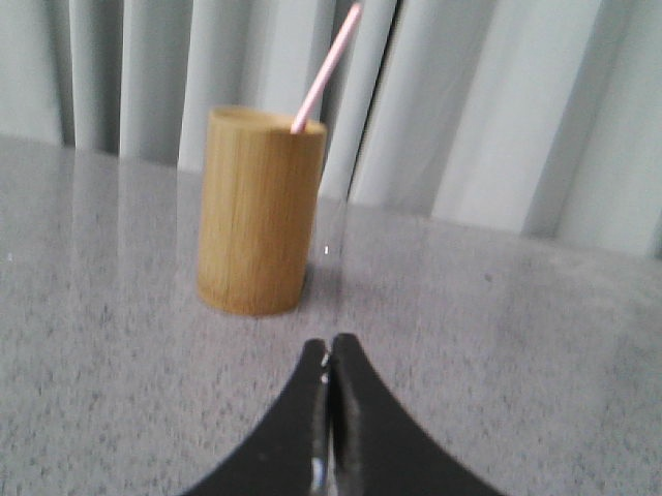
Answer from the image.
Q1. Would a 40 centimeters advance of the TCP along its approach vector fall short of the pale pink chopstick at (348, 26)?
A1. no

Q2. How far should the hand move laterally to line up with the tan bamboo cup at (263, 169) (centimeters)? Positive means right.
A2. -4.5

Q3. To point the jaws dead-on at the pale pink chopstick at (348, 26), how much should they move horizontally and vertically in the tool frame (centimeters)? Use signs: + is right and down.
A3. 1.0, -8.3

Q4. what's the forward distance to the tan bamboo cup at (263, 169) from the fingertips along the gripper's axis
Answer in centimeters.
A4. 21.2

